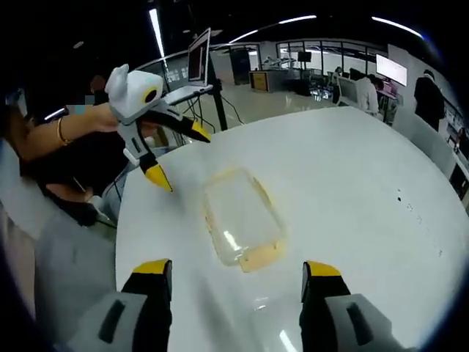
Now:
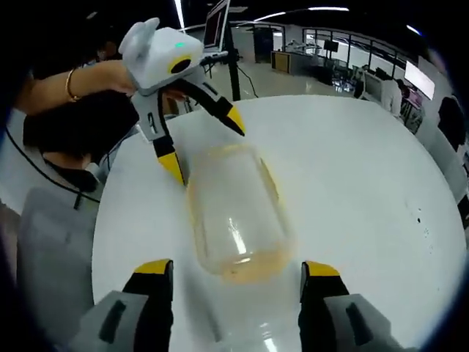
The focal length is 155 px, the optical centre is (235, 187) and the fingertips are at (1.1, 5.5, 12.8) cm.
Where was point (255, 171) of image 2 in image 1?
[250, 187]
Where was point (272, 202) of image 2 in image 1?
[265, 206]
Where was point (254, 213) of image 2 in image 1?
[253, 216]
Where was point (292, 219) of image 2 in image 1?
[283, 217]
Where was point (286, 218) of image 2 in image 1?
[278, 217]
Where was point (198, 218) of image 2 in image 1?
[212, 225]
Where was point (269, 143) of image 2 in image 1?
[258, 164]
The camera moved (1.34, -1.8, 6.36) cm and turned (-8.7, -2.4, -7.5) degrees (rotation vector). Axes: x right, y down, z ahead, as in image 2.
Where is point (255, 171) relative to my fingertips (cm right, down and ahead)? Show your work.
Same point in image 1: (250, 187)
Lens distortion: small
Corrected for the turn = (250, 187) rotated by (8.7, 2.4, 7.5) degrees = (258, 166)
Disparity in y = 166 − 171 = -5 px, too small to triangulate
Estimated depth ≈ 23.0 cm
Right of the camera = (x − centre x) × depth ÷ focal length = (255 − 235) × 23.0 ÷ 155 = 3.0 cm
Down from the camera = (y − centre y) × depth ÷ focal length = (171 − 187) × 23.0 ÷ 155 = -2.4 cm
Offset = (right, down, depth) − fingertips = (3.0, -2.4, 23.0) − (1.1, 5.5, 12.8) = (1.9, -7.9, 10.2) cm
Between the fingers? no
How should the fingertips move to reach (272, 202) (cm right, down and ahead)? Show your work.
Same point in image 1: (265, 206)
Lens distortion: small
Corrected for the turn = (265, 206) rotated by (8.7, 2.4, 7.5) degrees = (270, 187)
Disparity in y = 187 − 202 = -15 px
Pixels from centre = 187 − 187 = 0 px
Depth = (focal length × move down − pixels from centre × move ahead) ÷ disparity = (155 × (-1.8) − 0 × 6.36) ÷ (-15) = (-279 − 0) ÷ (-15) = -279 ÷ (-15) = 18.6 cm
Right of the camera = (x − centre x) × depth ÷ focal length = (272 − 235) × 18.6 ÷ 155 = 4.4 cm
Down from the camera = (y − centre y) × depth ÷ focal length = (202 − 187) × 18.6 ÷ 155 = 1.8 cm
Offset = (right, down, depth) − fingertips = (4.4, 1.8, 18.6) − (1.1, 5.5, 12.8) = (3.3, -3.7, 5.8) cm
Between the fingers? no
